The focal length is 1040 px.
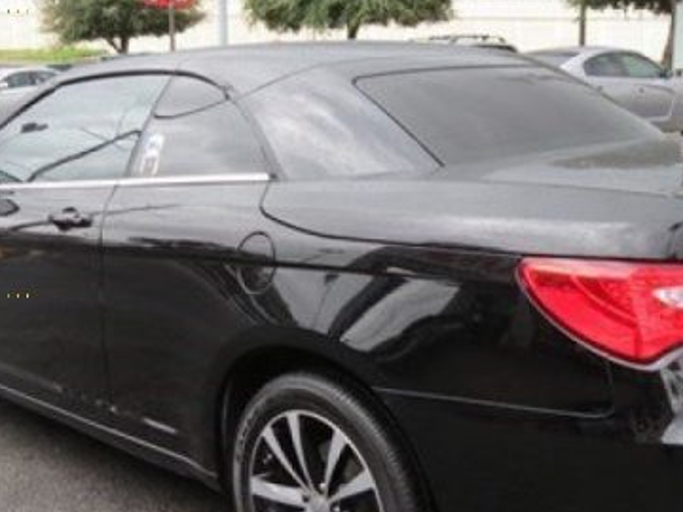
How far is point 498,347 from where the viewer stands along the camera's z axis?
2.35m

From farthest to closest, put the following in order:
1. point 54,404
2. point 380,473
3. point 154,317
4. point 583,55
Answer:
point 583,55 > point 54,404 > point 154,317 > point 380,473

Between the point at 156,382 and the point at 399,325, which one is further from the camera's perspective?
the point at 156,382

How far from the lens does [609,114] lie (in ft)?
11.8

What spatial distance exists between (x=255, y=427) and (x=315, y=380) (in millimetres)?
312

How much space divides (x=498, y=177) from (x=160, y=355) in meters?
1.23

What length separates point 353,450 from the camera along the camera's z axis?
2681 mm

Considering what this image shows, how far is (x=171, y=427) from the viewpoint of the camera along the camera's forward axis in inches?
129

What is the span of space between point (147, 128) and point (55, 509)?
1.40 metres

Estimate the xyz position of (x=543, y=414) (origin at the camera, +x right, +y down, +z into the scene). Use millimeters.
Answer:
(446, 348, 2296)

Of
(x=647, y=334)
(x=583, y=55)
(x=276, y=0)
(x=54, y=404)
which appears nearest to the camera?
(x=647, y=334)

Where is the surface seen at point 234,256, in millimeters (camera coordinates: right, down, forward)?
(-298, 1, 2931)

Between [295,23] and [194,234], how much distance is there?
26084mm

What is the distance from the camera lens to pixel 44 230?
372cm

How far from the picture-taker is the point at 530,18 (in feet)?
177

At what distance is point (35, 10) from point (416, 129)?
2880 inches

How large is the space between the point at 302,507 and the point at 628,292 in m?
1.15

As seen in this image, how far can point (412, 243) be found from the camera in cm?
251

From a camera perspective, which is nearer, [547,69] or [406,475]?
[406,475]

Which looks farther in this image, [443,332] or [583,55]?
[583,55]

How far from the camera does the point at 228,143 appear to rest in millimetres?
3227

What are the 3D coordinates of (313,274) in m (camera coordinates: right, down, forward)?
(-0.07, 0.05, 2.70)

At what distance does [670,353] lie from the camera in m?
2.18
